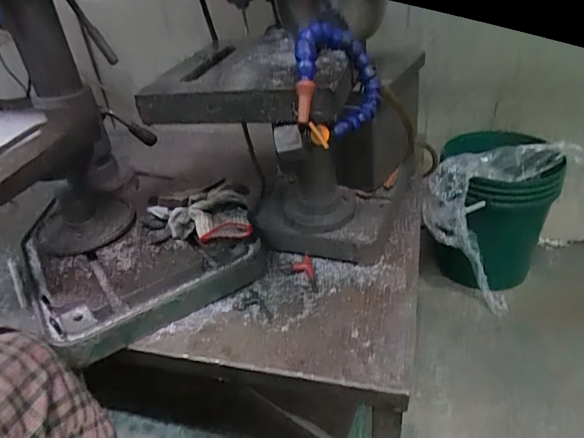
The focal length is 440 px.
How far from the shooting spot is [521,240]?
1.21 metres

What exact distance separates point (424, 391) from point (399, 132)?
61.9 centimetres

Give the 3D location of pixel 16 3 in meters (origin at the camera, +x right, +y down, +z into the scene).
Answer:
(-0.444, -0.348, 0.708)

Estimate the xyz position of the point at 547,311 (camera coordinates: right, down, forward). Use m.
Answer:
(0.677, 0.245, 1.161)

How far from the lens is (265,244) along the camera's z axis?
75.8 cm

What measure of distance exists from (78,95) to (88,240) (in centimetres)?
25.8

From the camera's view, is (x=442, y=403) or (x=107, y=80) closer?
(x=442, y=403)

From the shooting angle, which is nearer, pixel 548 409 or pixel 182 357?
pixel 182 357

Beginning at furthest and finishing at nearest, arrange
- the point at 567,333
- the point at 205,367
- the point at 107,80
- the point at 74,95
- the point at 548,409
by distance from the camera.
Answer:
1. the point at 107,80
2. the point at 567,333
3. the point at 548,409
4. the point at 74,95
5. the point at 205,367

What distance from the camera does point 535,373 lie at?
3.394 feet

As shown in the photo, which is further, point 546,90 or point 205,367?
point 546,90

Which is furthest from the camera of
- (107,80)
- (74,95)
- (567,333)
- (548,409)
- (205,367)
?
(107,80)

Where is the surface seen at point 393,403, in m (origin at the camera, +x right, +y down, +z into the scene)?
(0.121, 0.219, 0.521)

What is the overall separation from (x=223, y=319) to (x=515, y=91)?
1.09 m

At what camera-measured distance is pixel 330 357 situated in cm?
55.8

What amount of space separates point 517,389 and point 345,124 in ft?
2.99

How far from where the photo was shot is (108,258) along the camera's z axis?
0.69m

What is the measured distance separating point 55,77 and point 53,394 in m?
0.54

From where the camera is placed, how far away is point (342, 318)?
2.012 ft

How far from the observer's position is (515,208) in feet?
3.66

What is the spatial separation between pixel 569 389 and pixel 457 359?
0.24 meters

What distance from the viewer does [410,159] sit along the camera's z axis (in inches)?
33.26

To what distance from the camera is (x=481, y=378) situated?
1.03 m
